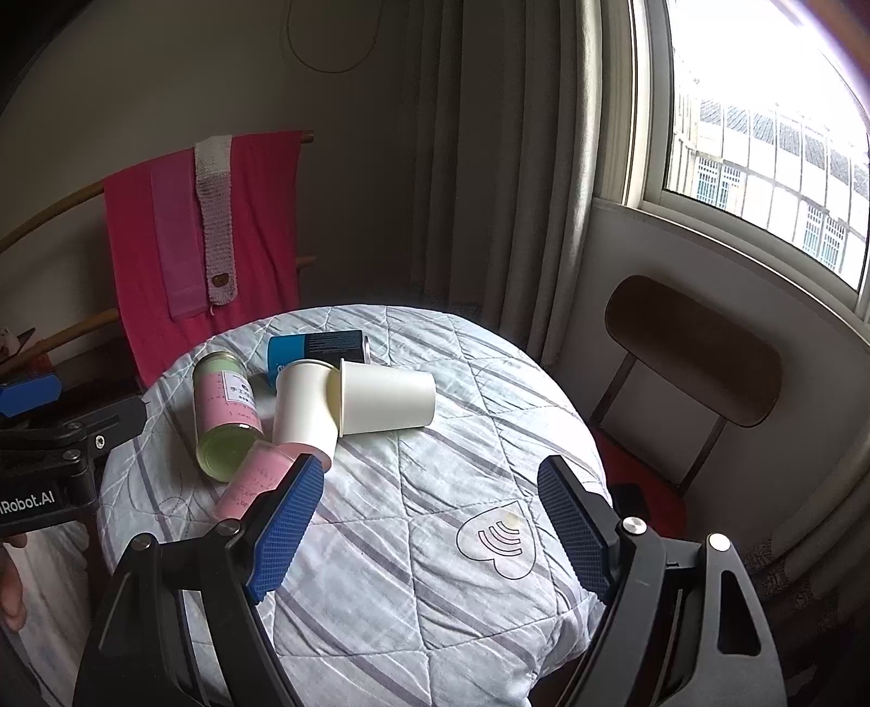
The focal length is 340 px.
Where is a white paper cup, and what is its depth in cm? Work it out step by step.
Location: (381, 398)
Edges: (340, 397), (435, 399)
Apparent size = √((435 − 340)² + (399 − 397)²) = 95 px
Real size ≈ 8.6 cm
Depth = focal length × real size ÷ apparent size = 340 × 8.6 ÷ 95 = 30.8 cm
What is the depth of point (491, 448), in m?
0.309
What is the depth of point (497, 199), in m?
0.840
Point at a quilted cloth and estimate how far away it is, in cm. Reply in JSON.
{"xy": [430, 585], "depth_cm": 19.6}
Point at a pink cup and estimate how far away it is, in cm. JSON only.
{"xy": [264, 467], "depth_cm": 20.6}
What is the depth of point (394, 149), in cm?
126.7
